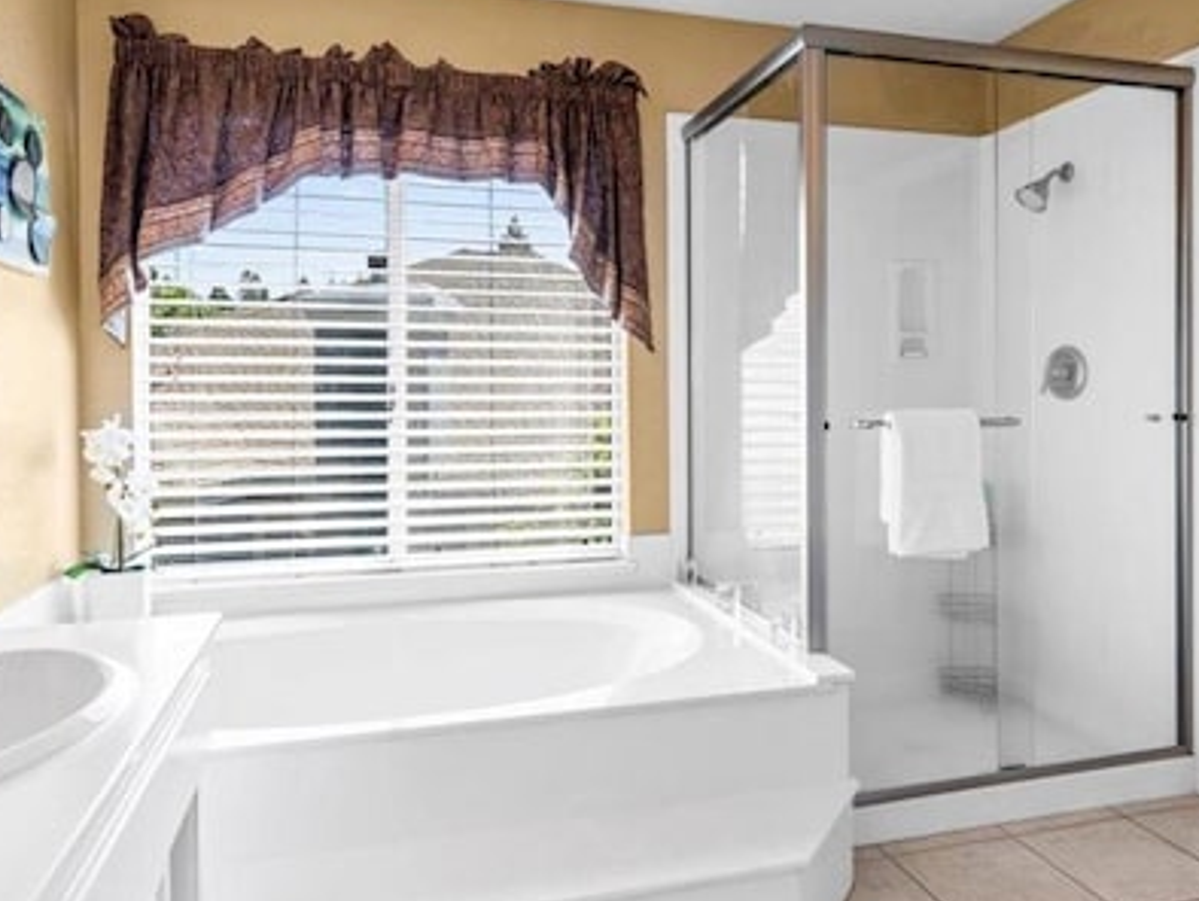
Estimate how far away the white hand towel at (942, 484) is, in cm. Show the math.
Edge pixels: (934, 408), (934, 559)
Physical span ≈ 39.4 cm
Span in pixels = 559 - 408 = 151 px
Focal length ≈ 970 px
Depth = focal length * physical span / span in pixels = 970 * 39.4 / 151 = 253.1 cm
